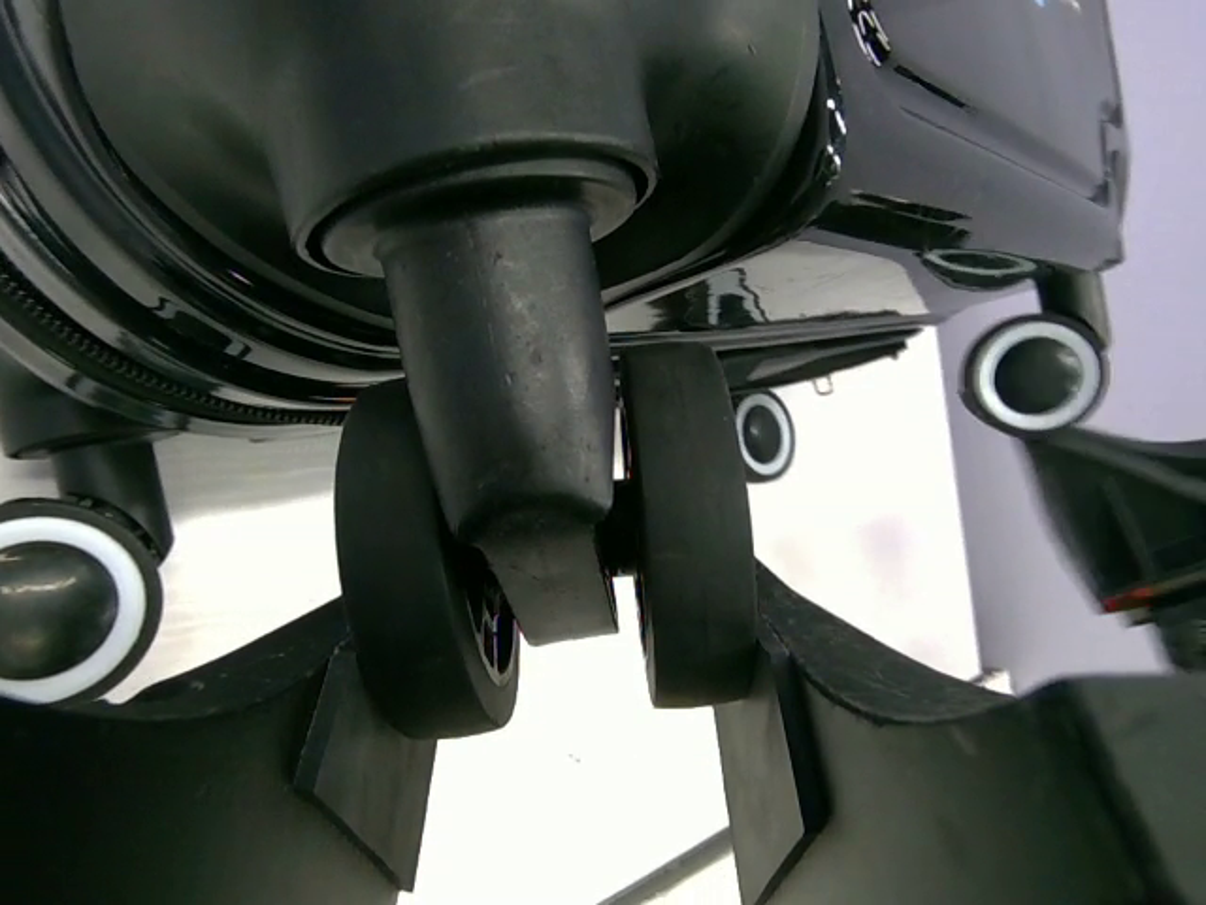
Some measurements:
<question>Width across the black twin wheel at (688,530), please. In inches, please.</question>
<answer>To fit around the black twin wheel at (688,530), the fingers should spread 0.6 in.</answer>
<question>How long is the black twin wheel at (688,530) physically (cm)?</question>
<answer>Measured end to end, the black twin wheel at (688,530) is approximately 5.0 cm.</answer>
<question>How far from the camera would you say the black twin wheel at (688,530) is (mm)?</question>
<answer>The black twin wheel at (688,530) sits 93 mm from the camera.</answer>
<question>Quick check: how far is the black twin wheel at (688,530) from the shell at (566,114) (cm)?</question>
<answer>The actual distance between the black twin wheel at (688,530) and the shell at (566,114) is close to 5.0 cm.</answer>
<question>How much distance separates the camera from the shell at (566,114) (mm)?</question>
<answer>The shell at (566,114) appears at a camera distance of 79 mm.</answer>
